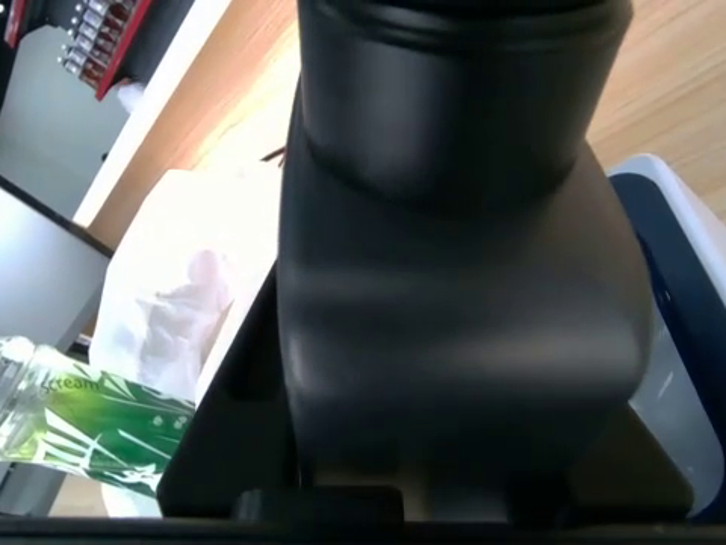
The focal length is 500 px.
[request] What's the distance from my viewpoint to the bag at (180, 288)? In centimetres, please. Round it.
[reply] 39 centimetres
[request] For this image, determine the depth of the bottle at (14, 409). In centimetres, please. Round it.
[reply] 25 centimetres
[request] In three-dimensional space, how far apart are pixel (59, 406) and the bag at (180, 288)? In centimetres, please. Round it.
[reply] 14 centimetres
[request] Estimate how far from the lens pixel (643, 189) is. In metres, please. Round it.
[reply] 0.13 metres
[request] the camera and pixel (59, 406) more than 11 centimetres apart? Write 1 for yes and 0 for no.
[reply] 1
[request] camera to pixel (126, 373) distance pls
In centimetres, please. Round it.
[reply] 40 centimetres
